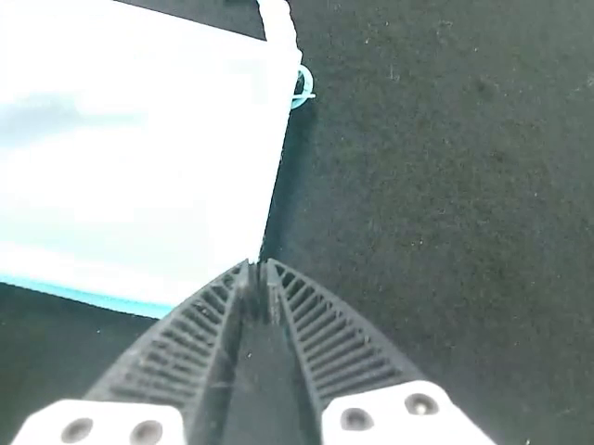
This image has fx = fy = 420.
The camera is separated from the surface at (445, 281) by 20.0 cm.
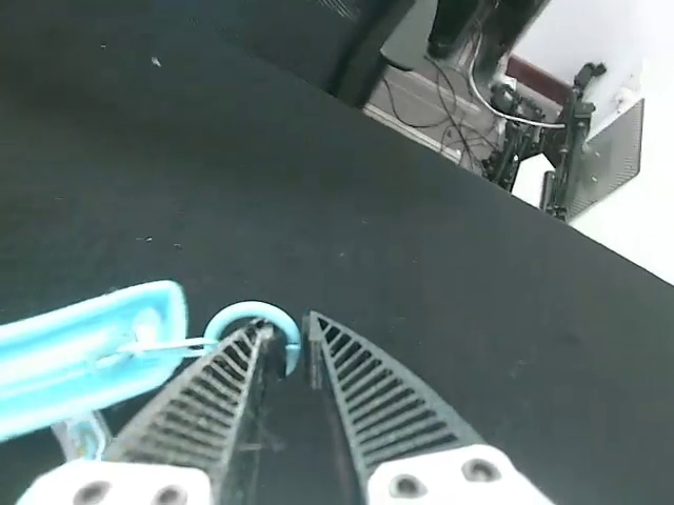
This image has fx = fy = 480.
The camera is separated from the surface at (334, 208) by 38.0 cm.
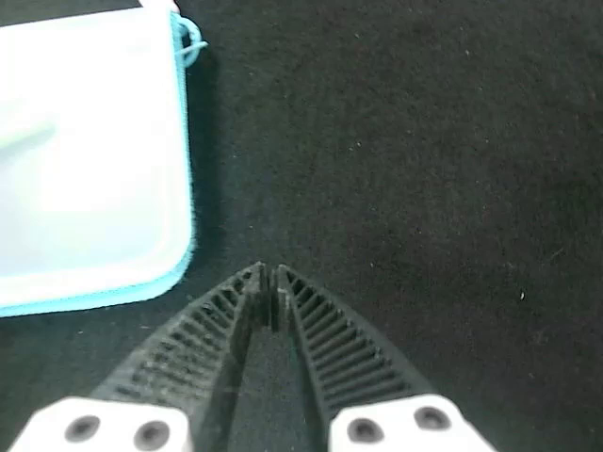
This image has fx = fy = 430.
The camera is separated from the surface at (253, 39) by 21.7 cm.
